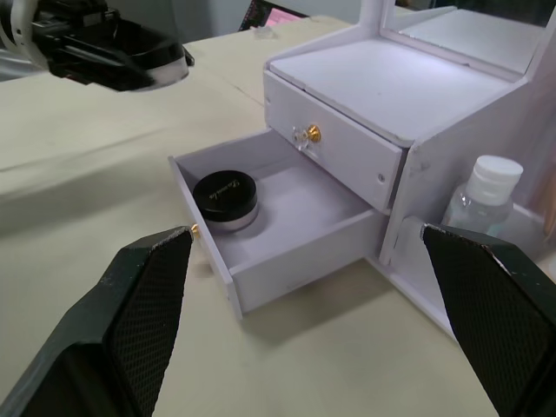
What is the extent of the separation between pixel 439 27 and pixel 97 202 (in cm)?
37.3

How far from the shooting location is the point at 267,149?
13.04 inches

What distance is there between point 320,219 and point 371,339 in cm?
10.5

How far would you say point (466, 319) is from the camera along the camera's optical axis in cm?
8.0

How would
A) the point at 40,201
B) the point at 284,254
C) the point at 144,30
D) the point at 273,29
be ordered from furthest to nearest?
the point at 273,29, the point at 40,201, the point at 144,30, the point at 284,254

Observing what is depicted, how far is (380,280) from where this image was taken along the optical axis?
0.265 m

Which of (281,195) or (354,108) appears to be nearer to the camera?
(354,108)

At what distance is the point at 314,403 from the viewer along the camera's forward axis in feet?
0.658

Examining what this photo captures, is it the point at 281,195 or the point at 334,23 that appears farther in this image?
the point at 334,23

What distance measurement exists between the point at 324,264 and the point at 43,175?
320 mm

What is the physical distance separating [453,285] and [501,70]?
23.3 centimetres

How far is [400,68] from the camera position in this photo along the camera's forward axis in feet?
0.884

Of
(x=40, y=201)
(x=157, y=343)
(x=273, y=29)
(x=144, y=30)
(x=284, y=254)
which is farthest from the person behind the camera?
(x=273, y=29)

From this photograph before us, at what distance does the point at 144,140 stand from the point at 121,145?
28mm

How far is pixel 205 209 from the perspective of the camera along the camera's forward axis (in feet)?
0.879

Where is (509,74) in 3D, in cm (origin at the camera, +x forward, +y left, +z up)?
(24.3, -16.7, 9.3)

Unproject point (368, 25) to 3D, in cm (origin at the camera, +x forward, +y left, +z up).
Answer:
(32.0, -8.6, 16.7)

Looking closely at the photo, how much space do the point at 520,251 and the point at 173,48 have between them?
0.845 feet

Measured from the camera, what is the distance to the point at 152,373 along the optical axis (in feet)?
0.232

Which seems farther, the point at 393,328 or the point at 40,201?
the point at 40,201

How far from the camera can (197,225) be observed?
0.242 meters

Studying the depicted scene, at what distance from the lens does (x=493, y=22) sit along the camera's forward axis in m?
0.329

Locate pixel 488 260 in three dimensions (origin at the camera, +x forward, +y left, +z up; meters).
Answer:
(0.072, -0.045, -0.012)
